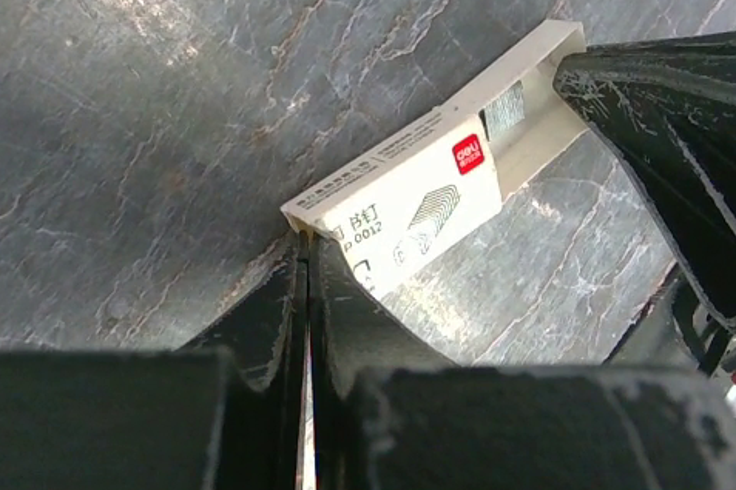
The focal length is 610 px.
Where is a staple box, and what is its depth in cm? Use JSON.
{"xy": [408, 205], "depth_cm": 14.5}
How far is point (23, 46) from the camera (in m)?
0.11
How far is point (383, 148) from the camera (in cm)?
15.2
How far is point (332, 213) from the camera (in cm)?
13.6
